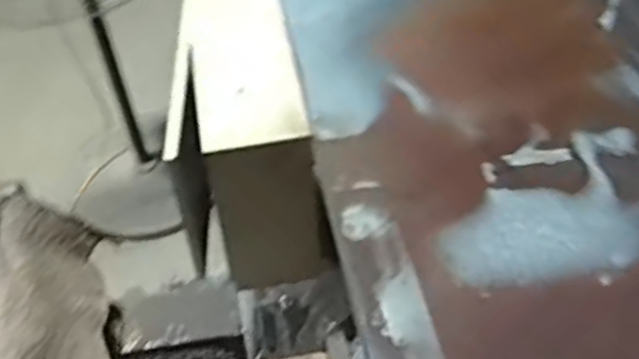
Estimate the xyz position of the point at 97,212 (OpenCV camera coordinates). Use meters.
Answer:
(-0.600, 0.088, 2.057)

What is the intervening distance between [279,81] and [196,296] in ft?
1.36

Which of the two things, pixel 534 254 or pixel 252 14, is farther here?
pixel 252 14

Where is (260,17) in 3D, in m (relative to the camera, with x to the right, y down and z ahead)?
(-0.110, -0.303, 1.405)

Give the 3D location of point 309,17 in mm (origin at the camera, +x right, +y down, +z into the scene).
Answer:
(-18, -294, 1361)

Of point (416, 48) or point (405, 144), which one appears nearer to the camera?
point (405, 144)

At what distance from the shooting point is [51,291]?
0.73m

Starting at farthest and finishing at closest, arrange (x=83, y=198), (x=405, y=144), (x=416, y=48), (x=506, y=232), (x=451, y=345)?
1. (x=83, y=198)
2. (x=416, y=48)
3. (x=405, y=144)
4. (x=506, y=232)
5. (x=451, y=345)

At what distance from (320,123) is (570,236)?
39.3cm

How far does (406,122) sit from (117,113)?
1028 millimetres

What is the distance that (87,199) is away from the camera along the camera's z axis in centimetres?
208.0

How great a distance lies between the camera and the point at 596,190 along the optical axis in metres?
1.08

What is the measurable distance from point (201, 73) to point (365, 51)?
280mm

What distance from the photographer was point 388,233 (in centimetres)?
102.7

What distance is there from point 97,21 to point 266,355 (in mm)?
825

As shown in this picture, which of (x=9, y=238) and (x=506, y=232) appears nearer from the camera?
(x=9, y=238)

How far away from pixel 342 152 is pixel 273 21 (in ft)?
1.29

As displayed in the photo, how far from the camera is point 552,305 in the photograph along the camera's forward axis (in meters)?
0.96

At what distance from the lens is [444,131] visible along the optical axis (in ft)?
3.79

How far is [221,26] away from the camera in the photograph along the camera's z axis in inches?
53.39

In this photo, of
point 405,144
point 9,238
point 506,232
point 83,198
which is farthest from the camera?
point 83,198

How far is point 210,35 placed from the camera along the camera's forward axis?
4.377ft

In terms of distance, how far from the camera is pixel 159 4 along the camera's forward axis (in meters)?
1.63
